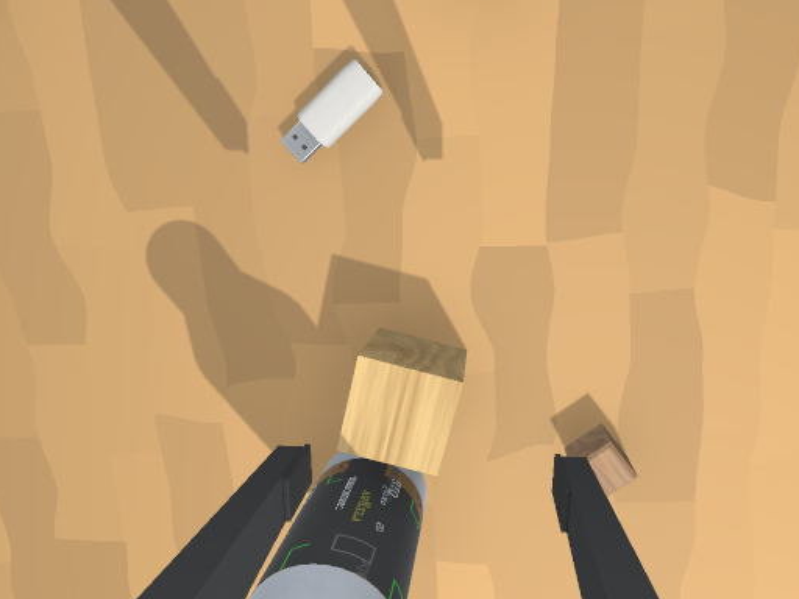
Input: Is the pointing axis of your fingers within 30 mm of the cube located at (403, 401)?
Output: yep
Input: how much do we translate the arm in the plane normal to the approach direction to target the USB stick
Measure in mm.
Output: left: 47; up: 100
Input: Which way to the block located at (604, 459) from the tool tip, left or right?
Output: right
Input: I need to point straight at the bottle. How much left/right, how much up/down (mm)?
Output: left: 32; down: 49
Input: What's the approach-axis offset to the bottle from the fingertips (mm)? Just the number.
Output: 13
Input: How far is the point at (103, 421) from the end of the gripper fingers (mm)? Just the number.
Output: 205
